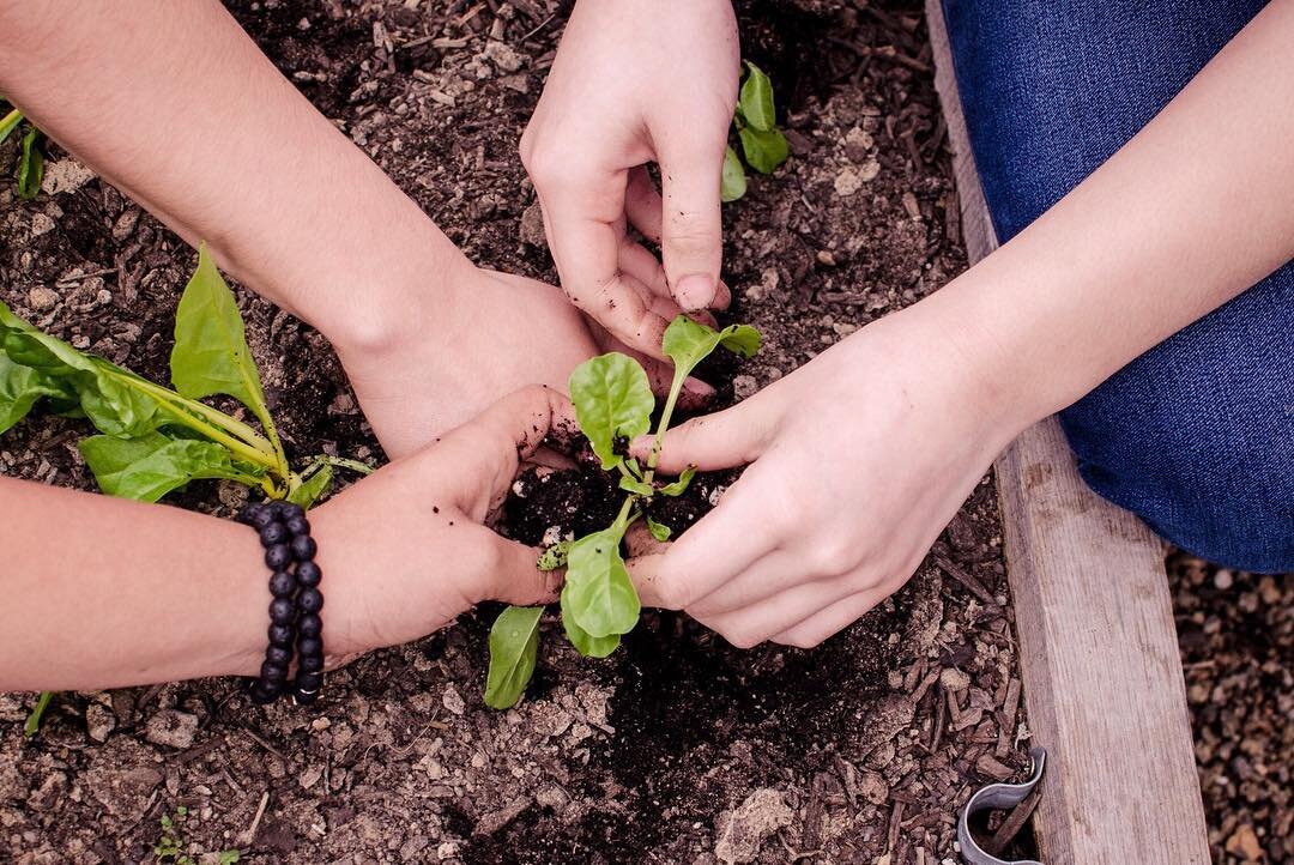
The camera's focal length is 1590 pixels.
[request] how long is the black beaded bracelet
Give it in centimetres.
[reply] 5.8 centimetres.
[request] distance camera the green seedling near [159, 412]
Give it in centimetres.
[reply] 53.2 centimetres.
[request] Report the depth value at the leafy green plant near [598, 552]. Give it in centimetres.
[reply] 47.3 centimetres.
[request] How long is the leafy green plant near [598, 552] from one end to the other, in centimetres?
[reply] 13.4 centimetres.
